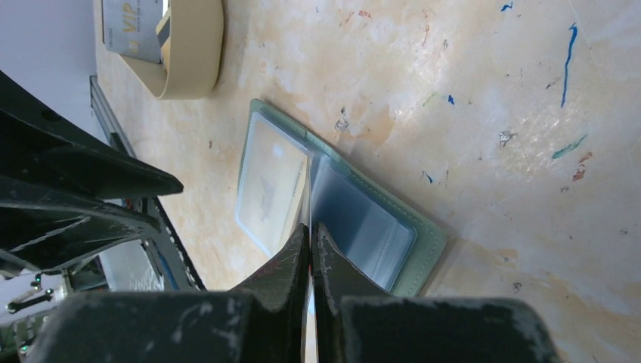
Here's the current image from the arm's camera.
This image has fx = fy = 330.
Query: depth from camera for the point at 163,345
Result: Depth: 0.030m.
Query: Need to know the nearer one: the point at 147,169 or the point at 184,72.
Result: That would be the point at 147,169.
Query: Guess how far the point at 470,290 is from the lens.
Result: 0.137m, roughly.
